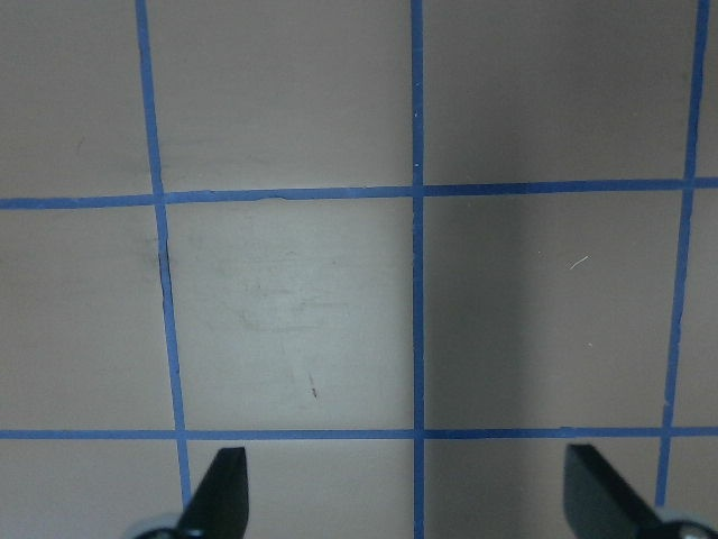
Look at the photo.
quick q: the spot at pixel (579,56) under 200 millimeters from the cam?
nope
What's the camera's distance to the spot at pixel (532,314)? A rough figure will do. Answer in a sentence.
From the lens, the spot at pixel (532,314) is about 19 inches away.
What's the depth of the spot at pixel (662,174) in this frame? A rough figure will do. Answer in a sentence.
The depth of the spot at pixel (662,174) is 18 inches.
